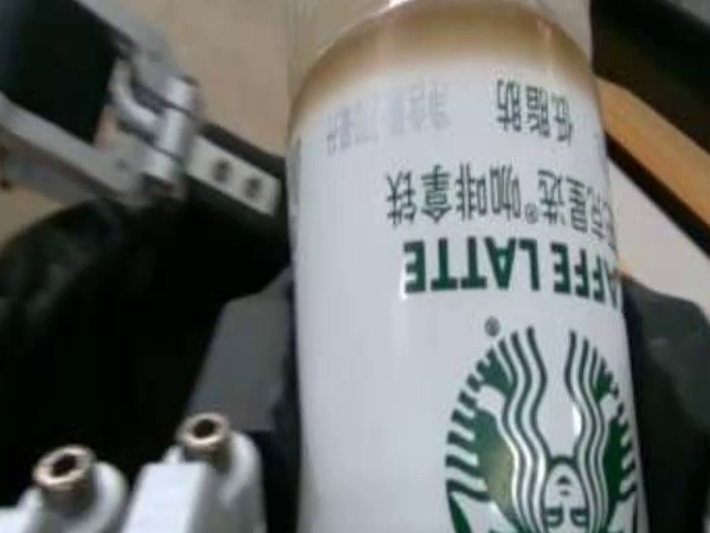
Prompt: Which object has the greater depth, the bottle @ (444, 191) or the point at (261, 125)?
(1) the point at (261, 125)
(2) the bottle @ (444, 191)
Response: 1

